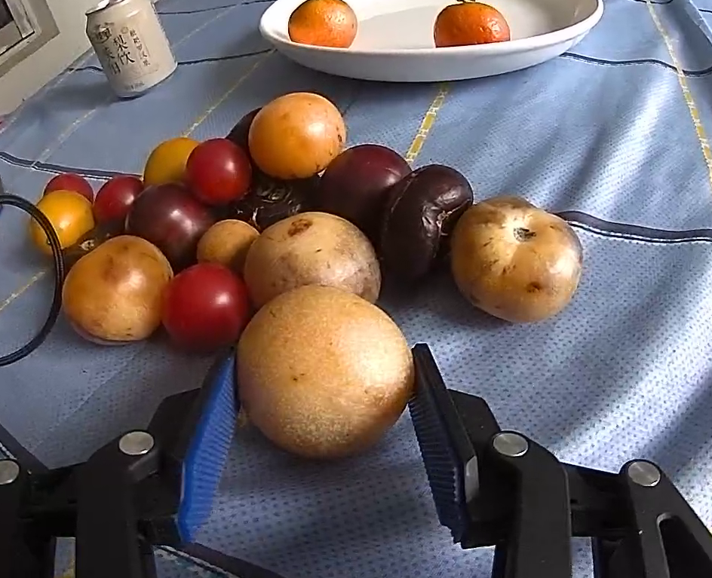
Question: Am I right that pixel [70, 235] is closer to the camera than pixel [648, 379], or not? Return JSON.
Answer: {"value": false}

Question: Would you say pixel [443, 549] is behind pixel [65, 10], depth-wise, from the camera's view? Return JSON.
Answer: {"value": false}

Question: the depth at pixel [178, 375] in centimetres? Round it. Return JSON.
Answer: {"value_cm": 15}

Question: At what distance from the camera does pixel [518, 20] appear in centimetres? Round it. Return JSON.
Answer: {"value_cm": 30}

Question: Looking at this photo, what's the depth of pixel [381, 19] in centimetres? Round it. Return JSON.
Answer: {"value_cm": 34}

